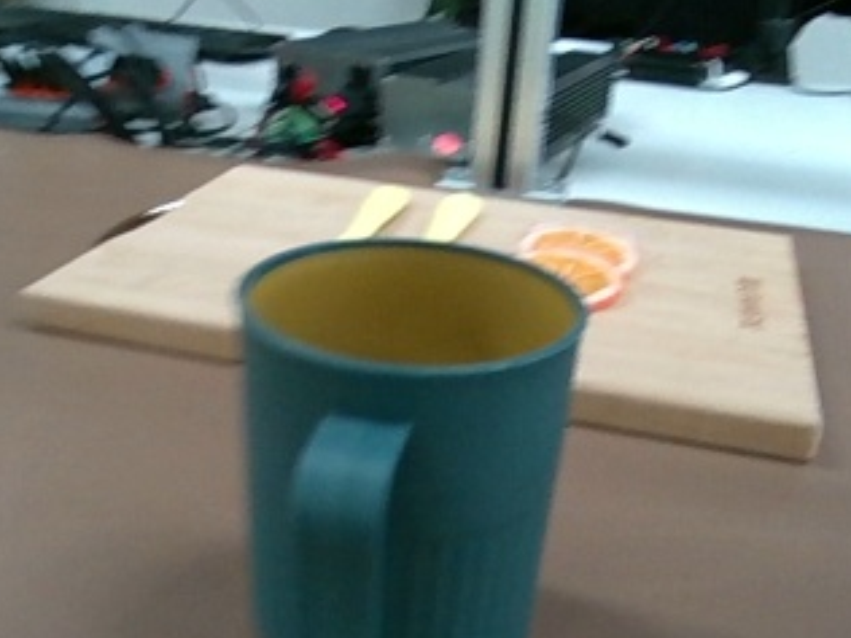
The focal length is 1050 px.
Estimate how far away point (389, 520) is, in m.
0.218
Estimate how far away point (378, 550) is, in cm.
20.0
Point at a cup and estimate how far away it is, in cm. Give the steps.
Position in the image: (410, 609)
Edges: (249, 497), (553, 484)
Span in the image = sqrt((553 - 249)^2 + (497 - 484)^2) = 304 px
Actual span ≈ 7.0 cm
Depth = focal length * actual span / span in the image = 1050 * 7.0 / 304 = 24.2 cm
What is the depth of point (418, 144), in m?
0.780
